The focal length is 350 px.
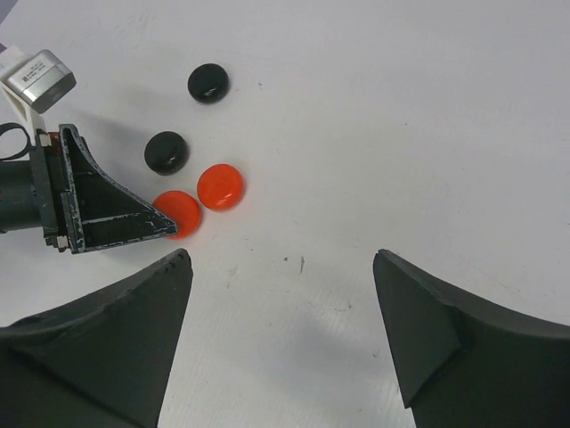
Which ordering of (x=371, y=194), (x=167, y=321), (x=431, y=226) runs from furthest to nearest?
(x=371, y=194), (x=431, y=226), (x=167, y=321)

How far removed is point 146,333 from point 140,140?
0.360m

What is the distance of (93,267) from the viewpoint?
369 millimetres

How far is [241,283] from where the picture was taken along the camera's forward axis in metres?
0.328

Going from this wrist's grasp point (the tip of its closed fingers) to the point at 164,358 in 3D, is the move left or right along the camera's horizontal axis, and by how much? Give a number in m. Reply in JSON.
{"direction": "left", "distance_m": 0.040}

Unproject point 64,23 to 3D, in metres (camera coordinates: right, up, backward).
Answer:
(-0.335, 0.291, -0.518)

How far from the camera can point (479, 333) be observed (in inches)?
2.79

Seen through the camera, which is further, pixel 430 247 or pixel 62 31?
pixel 62 31

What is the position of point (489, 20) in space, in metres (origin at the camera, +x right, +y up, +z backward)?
(0.214, 0.206, -0.362)

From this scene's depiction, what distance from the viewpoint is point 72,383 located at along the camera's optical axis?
67mm

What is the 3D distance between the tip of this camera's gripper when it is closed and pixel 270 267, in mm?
181

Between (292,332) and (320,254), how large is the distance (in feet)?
0.240

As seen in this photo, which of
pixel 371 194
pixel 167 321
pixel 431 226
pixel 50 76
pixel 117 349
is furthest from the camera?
pixel 371 194

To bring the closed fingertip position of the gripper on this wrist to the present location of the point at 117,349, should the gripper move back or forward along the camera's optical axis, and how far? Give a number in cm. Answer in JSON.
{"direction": "back", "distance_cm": 6.5}

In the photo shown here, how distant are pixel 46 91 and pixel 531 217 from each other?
402 millimetres

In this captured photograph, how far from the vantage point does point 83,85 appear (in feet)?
1.525

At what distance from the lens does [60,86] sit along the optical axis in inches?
10.50

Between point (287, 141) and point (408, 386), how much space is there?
0.960 feet

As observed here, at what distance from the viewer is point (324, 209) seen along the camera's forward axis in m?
0.335

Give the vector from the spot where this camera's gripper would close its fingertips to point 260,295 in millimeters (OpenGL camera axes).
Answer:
(-22, -55, -172)

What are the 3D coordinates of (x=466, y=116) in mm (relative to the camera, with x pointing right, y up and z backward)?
(174, 97, -334)

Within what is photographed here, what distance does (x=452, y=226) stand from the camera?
30.4 cm

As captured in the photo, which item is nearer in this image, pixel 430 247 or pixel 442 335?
pixel 442 335

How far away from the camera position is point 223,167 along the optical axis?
0.353m

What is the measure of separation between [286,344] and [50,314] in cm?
24.5

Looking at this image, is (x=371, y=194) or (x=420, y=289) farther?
(x=371, y=194)

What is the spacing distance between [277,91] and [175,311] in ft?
1.046
